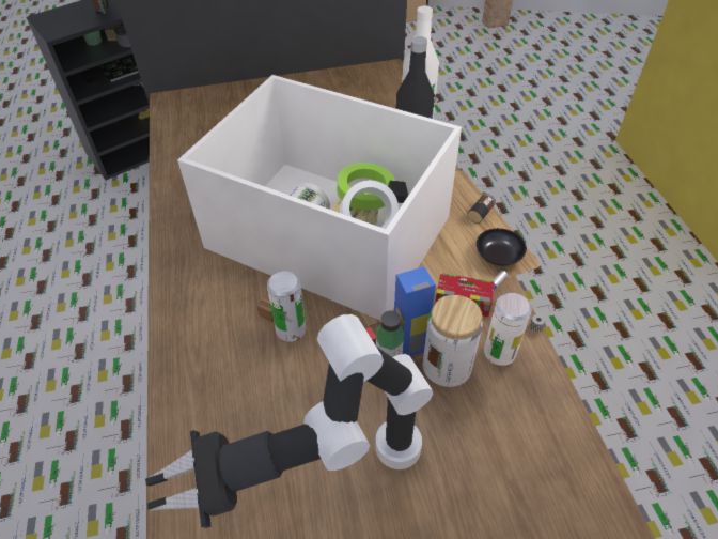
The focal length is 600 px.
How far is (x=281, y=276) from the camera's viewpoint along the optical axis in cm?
95.5

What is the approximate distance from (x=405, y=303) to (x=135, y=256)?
1.789m

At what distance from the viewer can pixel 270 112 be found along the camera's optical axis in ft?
3.991

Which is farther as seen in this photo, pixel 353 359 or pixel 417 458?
pixel 417 458

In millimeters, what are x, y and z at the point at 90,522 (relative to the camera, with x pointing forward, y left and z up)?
(1704, 776, -730)

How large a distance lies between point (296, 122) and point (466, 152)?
1.704 metres

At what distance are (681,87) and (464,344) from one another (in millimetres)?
2018

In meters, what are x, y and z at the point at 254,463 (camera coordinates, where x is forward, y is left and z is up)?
(0.619, 0.109, -0.202)

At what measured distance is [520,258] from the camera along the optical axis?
3.678 ft

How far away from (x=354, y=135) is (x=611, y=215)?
5.573 feet

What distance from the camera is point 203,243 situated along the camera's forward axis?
3.838ft

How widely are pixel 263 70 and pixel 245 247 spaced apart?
678mm

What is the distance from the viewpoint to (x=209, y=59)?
4.988 feet

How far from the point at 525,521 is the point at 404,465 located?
180 mm

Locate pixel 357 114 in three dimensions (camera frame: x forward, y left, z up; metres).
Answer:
(1.147, 0.003, 0.297)

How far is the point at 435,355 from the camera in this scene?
91.8cm

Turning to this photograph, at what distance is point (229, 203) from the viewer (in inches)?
40.68

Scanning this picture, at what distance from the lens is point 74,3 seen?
240.5cm

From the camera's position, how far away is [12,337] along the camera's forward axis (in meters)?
2.133
